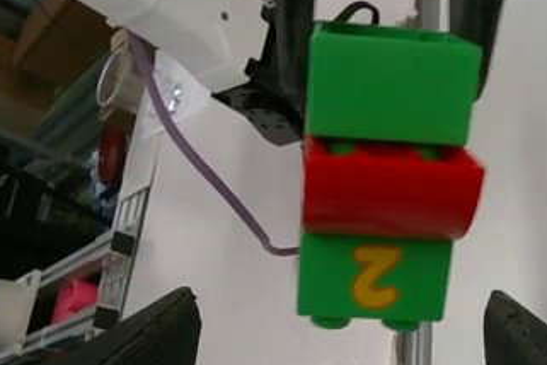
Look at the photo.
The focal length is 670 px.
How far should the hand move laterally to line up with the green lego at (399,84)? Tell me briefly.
Probably 1.2 cm to the right.
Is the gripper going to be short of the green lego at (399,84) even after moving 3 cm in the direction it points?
no
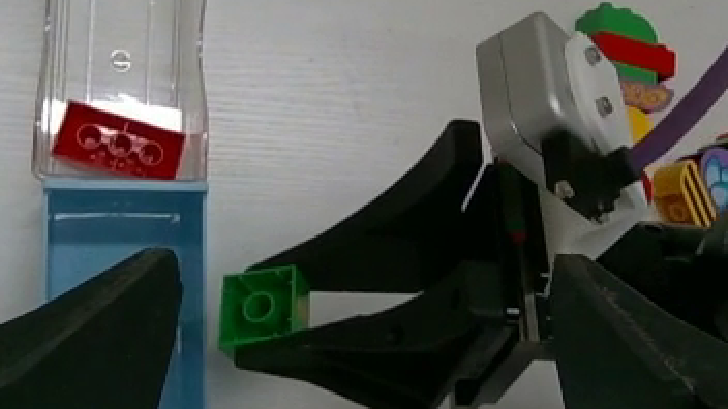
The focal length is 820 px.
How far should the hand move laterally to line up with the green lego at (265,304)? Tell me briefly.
Probably 4.5 cm to the left.
